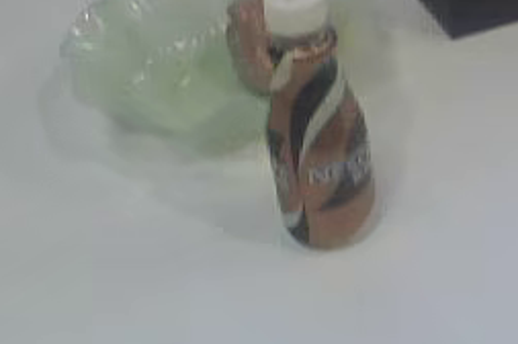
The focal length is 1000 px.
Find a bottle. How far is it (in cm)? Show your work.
Location: (320, 154)
Opposite edges: (269, 120), (356, 104)
Span in pixels = √((356 - 269)² + (120 - 104)²) = 88 px
True span ≈ 4.8 cm
Depth = focal length × true span / span in pixels = 1000 × 4.8 / 88 = 54.5 cm
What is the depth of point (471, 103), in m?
0.691
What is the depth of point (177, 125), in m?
0.685
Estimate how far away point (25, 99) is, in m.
0.744
